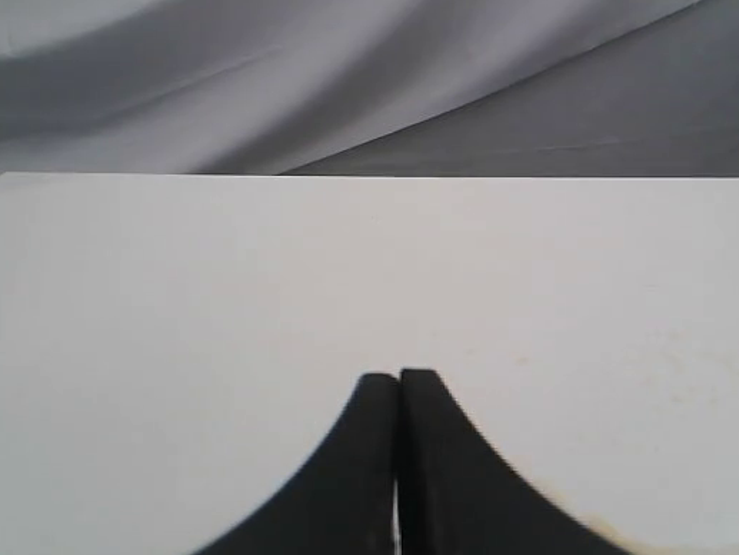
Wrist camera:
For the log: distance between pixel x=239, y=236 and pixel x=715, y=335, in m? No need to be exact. 0.37 metres or so.
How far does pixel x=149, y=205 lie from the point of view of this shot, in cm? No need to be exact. Roughly 67 centimetres.
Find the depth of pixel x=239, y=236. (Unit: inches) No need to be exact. It's about 24 inches away.
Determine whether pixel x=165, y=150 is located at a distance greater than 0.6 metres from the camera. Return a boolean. True
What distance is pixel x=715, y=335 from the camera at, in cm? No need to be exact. About 44 centimetres.
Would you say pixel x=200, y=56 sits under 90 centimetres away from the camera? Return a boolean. False
